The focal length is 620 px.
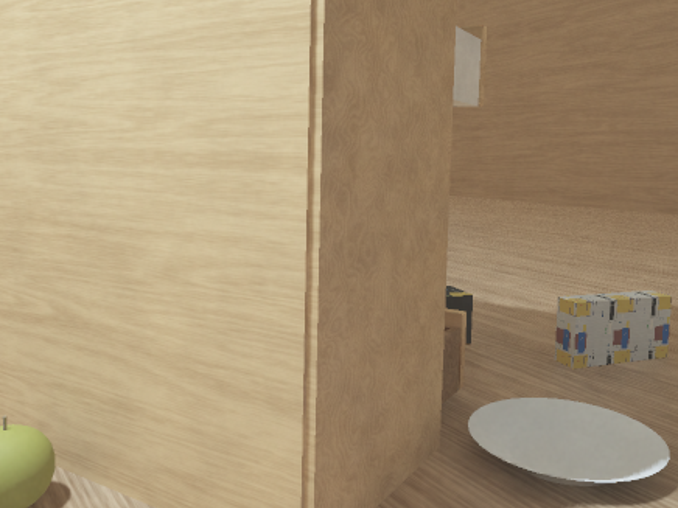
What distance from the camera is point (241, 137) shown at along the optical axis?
0.404m

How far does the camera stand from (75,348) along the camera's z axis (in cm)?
52.1

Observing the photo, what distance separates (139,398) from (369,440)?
0.576 ft

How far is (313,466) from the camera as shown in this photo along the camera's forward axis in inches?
16.02

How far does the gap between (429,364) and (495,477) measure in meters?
0.107

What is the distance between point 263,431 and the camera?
1.383 feet

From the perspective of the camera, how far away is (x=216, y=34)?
0.406 m

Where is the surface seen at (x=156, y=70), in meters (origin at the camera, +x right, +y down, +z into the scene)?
(-0.128, -0.130, 0.439)

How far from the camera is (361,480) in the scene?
463 mm

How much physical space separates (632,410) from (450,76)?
42.1 cm

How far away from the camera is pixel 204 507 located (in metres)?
0.459

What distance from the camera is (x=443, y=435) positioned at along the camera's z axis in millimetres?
612

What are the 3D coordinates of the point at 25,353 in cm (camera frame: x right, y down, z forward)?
(-26.9, 8.5, 55.9)

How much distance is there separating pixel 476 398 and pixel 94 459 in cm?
39.8
